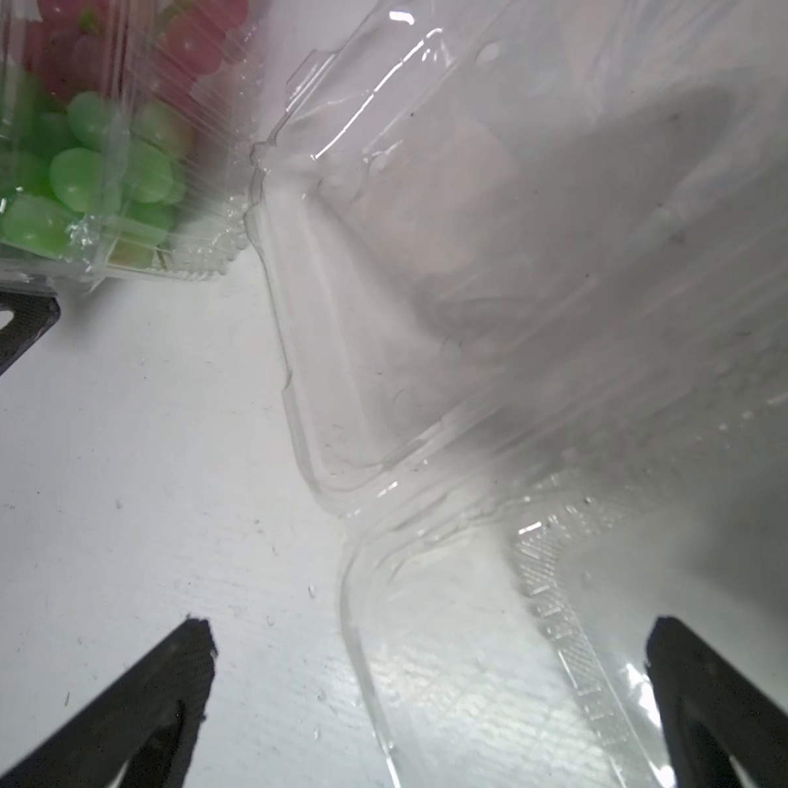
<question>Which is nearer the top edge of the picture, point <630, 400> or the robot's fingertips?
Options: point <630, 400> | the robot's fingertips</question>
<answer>point <630, 400></answer>
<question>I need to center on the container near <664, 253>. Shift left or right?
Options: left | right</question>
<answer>right</answer>
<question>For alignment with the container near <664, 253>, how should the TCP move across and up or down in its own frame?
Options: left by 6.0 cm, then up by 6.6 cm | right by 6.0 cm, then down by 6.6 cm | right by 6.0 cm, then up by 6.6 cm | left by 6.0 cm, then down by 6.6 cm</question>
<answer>right by 6.0 cm, then up by 6.6 cm</answer>
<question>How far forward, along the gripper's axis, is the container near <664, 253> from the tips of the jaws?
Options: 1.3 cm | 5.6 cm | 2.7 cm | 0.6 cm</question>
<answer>5.6 cm</answer>
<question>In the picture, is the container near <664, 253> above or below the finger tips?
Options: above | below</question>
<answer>above</answer>
